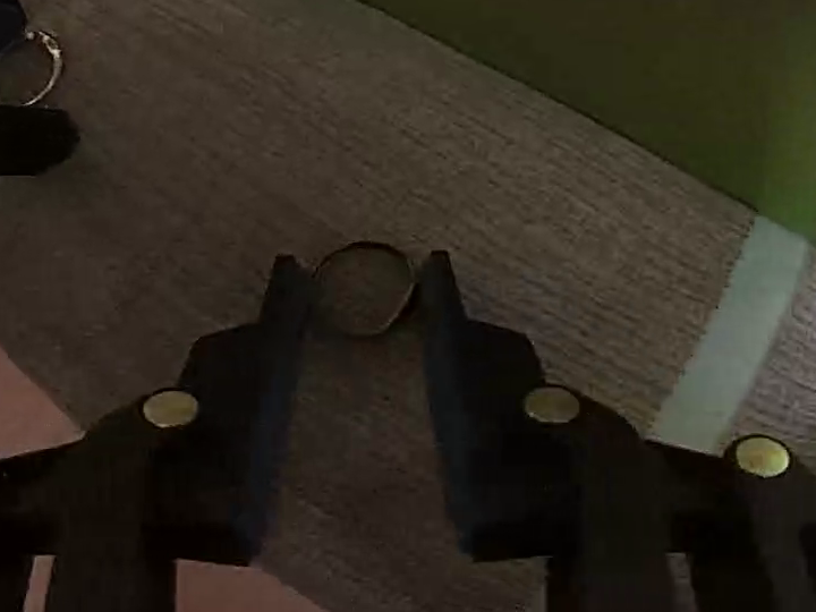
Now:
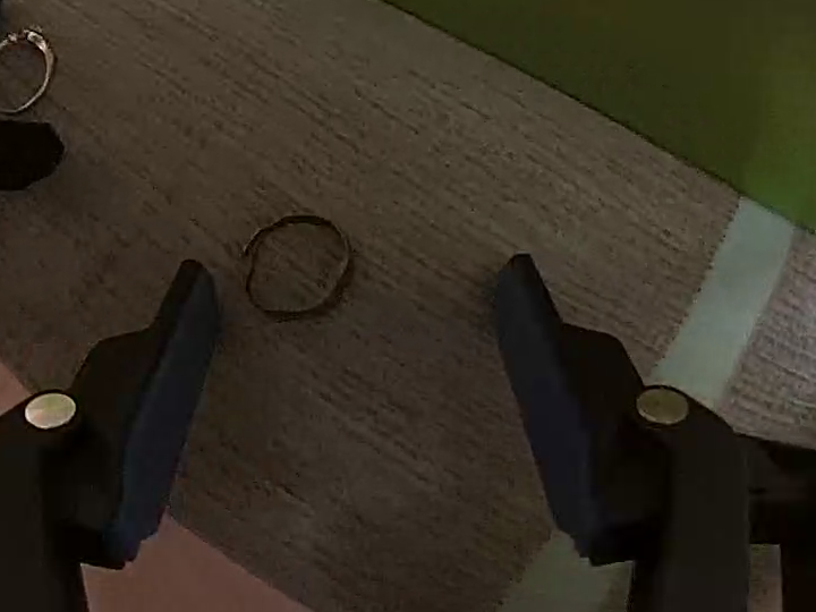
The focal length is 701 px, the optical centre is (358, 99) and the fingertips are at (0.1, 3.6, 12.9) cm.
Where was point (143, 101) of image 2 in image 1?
[166, 124]
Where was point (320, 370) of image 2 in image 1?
[348, 389]
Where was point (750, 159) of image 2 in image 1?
[766, 180]
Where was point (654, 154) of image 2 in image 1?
[673, 176]
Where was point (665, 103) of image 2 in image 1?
[688, 131]
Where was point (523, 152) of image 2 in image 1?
[545, 175]
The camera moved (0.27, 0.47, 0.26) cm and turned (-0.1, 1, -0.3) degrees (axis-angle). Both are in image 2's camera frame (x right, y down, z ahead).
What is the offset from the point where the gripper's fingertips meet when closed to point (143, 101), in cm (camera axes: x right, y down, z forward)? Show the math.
In image 1: (166, 124)
Lens distortion: small
Without the rotation = (166, 124) rotated by (0.1, -1, 0.3) degrees = (153, 122)
Parallax in y = 122 - 101 = 21 px
Pixels from centre = 122 - 99 = 23 px
Depth = (focal length * move down - pixels from centre * move ahead) / parallax = (701 * 0.47 - 23 * 0.26) / 21 = (329.47 - 5.98) / 21 = 323.49 / 21 = 15.4 cm
Right of the camera: about -4.9 cm
Down from the camera: about 0.1 cm
Offset = (right, down, depth) - fingertips = (-4.9, 0.1, 15.4) - (0.1, 3.6, 12.9) = (-5.0, -3.5, 2.5) cm
If I closed now, would that point be between the fingertips? no
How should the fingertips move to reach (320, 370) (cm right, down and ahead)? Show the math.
In image 1: (348, 389)
Lens distortion: too large to triangulate
Depth by eye: about 11.9 cm
Right of the camera: about -0.7 cm
Down from the camera: about 4.9 cm
Offset = (right, down, depth) - fingertips = (-0.7, 4.9, 11.9) - (0.1, 3.6, 12.9) = (-0.8, 1.3, -1.0) cm
If I closed now, would that point be between the fingertips? yes
